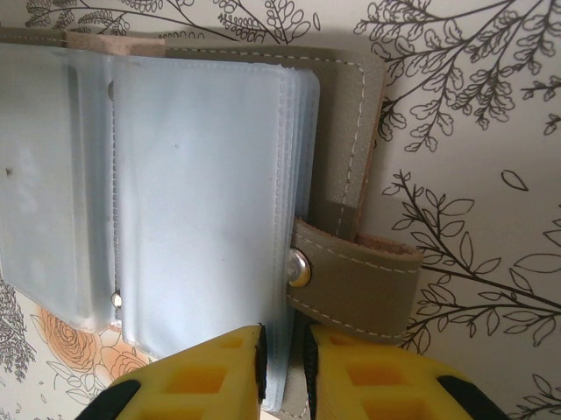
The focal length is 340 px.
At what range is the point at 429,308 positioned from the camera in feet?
0.264

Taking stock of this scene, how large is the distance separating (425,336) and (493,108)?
0.054 m

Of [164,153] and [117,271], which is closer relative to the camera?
[164,153]

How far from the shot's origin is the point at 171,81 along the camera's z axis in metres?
0.085

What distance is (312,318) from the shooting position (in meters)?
0.086

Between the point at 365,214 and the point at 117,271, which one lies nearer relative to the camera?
the point at 365,214

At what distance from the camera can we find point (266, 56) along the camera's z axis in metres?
0.081

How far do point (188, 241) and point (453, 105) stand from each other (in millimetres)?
73

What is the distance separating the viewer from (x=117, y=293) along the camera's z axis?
0.121 metres

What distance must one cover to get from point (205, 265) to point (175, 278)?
0.014 m

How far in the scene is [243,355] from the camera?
71 millimetres

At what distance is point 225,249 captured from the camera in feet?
0.290

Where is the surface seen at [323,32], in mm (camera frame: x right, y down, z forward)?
(9, -41, 78)

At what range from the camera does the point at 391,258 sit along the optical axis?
6.9 centimetres

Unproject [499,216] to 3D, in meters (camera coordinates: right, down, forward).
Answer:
(0.045, 0.001, 0.071)

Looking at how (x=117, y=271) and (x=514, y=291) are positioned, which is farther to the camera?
(x=117, y=271)

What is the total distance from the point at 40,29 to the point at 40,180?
53 mm

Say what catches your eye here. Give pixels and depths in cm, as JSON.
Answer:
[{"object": "card holder", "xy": [202, 193], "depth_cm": 8.8}, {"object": "grey-brown snap strap", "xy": [360, 284], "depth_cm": 7.2}]
